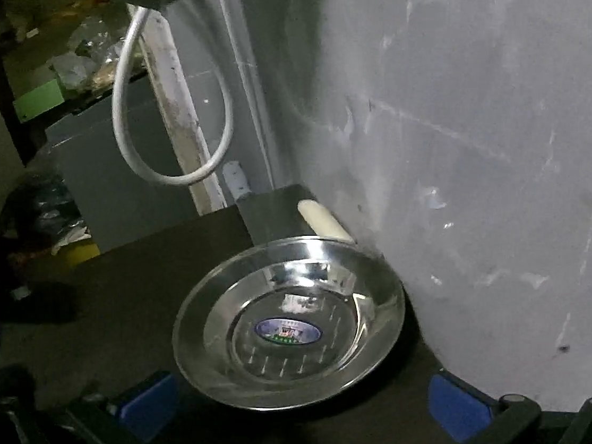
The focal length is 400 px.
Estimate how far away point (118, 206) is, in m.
1.033
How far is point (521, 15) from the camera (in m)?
0.080
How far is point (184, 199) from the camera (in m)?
1.088
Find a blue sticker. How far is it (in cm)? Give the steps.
Pixel: (291, 322)
Endpoints: (254, 329), (321, 333)
Size in the image = √((321 - 254)² + (333 - 329)²) = 67 px
True size ≈ 4.9 cm
Depth = focal length × true size / size in the image = 400 × 4.9 / 67 = 29.3 cm
